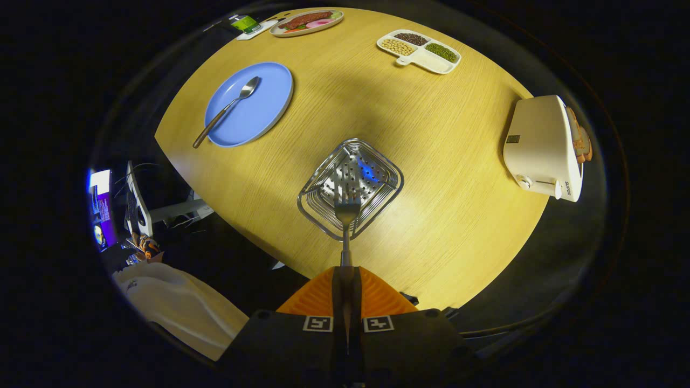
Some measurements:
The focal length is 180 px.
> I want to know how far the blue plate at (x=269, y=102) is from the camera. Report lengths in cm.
Its depth is about 24.1 cm.
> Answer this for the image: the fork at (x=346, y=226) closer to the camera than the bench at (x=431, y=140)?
yes
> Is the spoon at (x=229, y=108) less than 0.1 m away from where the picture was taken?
no
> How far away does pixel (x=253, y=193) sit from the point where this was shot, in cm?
Roughly 28.0 cm from the viewpoint.
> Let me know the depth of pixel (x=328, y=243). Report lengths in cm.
Estimated at 28.2 cm.
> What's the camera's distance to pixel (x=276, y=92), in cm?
I'd say 23.5 cm.
